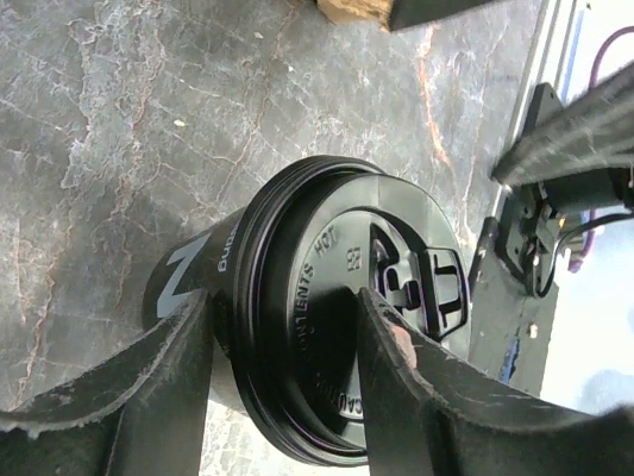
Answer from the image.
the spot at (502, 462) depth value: 4.8 centimeters.
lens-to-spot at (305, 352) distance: 12.6 centimeters.
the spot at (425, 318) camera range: 16.4 centimeters.
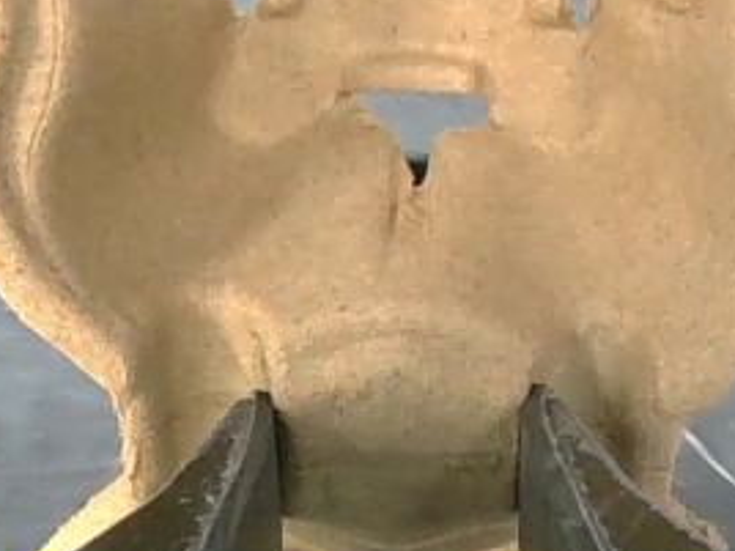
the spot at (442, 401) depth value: 14.3 centimeters.
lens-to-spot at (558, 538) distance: 10.1 centimeters.
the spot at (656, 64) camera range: 14.6 centimeters.
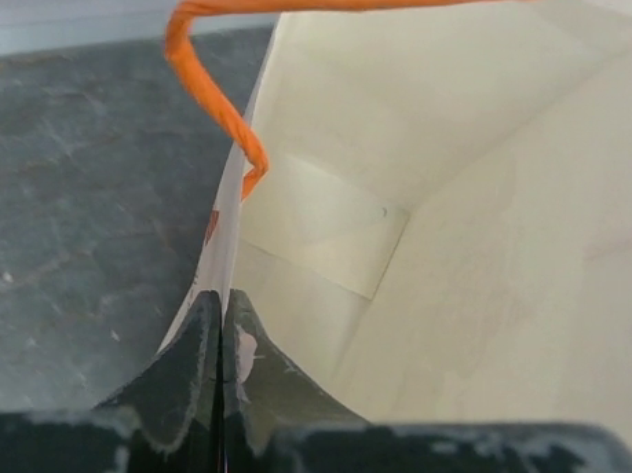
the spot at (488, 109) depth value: 29.0 centimeters.
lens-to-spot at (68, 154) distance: 38.9 centimeters.
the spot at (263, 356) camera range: 9.9 centimeters.
